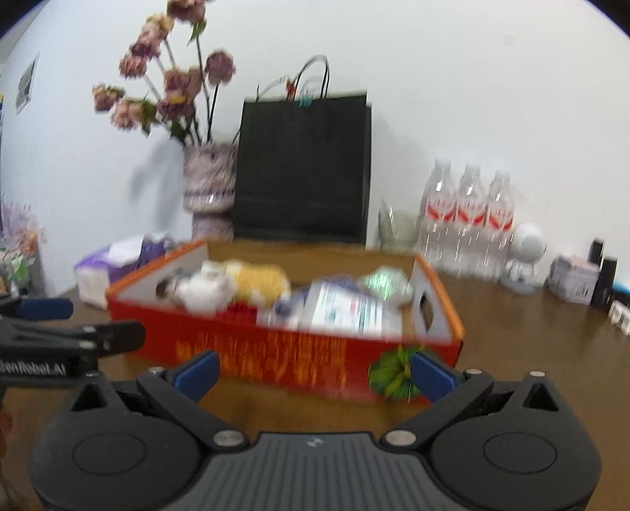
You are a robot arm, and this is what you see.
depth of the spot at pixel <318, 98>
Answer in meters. ~0.456 meters
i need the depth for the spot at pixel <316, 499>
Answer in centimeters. ~3.9 centimeters
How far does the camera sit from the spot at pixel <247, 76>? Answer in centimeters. ~54.8 centimeters
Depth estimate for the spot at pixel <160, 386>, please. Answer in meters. ~0.074 meters
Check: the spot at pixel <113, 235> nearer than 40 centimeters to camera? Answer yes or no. no
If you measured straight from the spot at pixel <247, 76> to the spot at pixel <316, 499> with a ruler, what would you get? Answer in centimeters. ~74.8 centimeters
